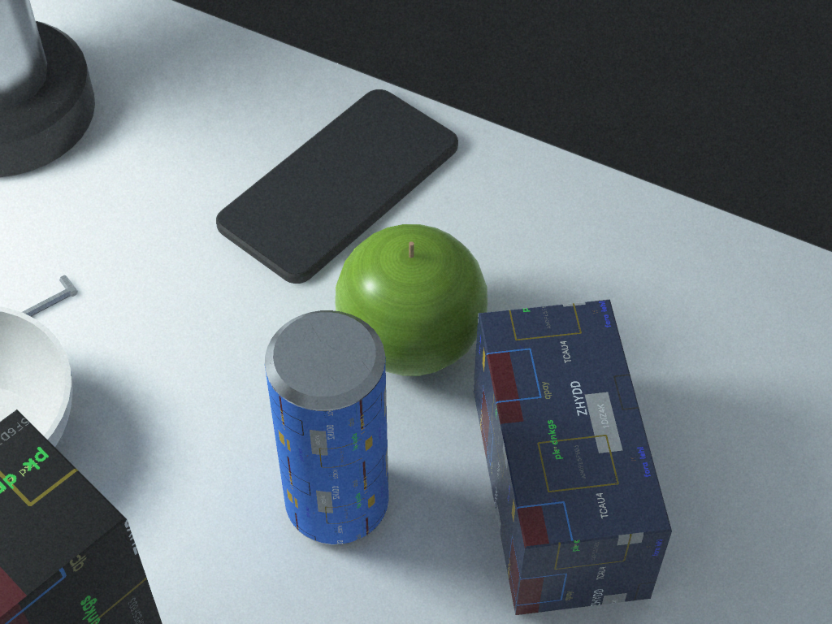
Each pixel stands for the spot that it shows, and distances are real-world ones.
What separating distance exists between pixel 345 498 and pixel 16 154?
1.055ft

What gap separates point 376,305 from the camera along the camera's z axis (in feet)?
2.37

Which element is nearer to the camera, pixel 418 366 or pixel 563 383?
pixel 563 383

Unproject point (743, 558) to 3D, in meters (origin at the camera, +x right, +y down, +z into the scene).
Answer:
(0.164, 0.123, 0.711)

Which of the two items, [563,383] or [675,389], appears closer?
[563,383]

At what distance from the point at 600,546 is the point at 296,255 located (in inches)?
10.55

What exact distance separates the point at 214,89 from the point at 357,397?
1.176 feet

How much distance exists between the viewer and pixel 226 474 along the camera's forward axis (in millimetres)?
738

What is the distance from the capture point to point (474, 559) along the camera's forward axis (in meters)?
0.71

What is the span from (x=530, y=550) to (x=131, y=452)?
231 millimetres

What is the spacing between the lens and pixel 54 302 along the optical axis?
2.627 feet

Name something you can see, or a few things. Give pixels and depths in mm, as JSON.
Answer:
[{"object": "box", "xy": [567, 458], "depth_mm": 661}, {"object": "phone", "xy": [336, 185], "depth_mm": 846}]

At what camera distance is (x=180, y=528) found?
71.9 centimetres

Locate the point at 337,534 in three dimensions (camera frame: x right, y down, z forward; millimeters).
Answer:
(-39, 110, 700)

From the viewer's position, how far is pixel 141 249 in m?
0.83

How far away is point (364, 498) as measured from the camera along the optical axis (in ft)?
2.23

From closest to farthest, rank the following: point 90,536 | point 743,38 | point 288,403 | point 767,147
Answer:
point 90,536
point 288,403
point 767,147
point 743,38

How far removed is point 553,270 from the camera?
81.9cm
